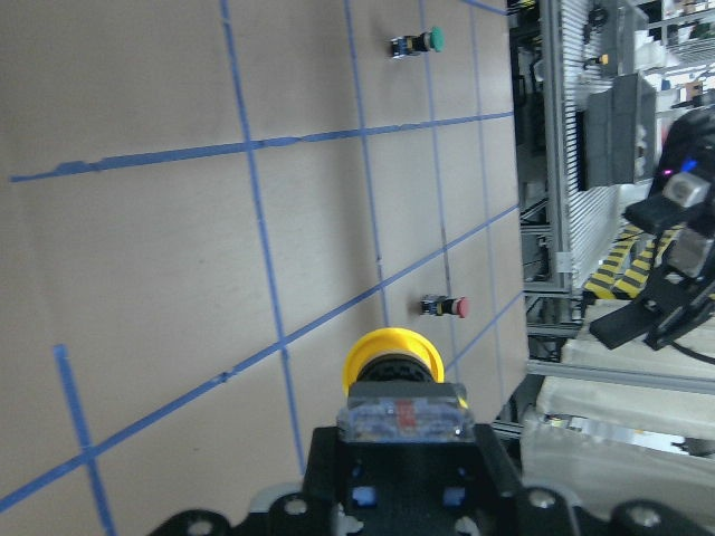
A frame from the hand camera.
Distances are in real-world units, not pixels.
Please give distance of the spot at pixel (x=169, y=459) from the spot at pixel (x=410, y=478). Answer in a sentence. The distance separating the spot at pixel (x=169, y=459) and the spot at pixel (x=410, y=478) is roughly 45.2 centimeters.
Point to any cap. (x=364, y=355)
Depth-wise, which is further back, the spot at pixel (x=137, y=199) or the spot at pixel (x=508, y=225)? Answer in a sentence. Between the spot at pixel (x=508, y=225) and the spot at pixel (x=137, y=199), the one that lies farther from the camera is the spot at pixel (x=508, y=225).
